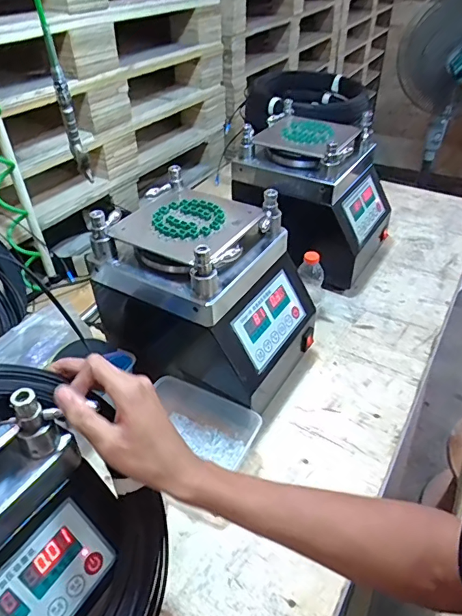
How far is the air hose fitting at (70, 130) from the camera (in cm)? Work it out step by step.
Opposite edges: (56, 65), (90, 183)
Actual size ≈ 20.6 cm
Size in the image = √((90 − 56)² + (183 − 65)²) = 123 px
Focal length ≈ 460 px
Distance from the camera = focal length × actual size / size in the image = 460 × 20.6 / 123 = 77.0 cm
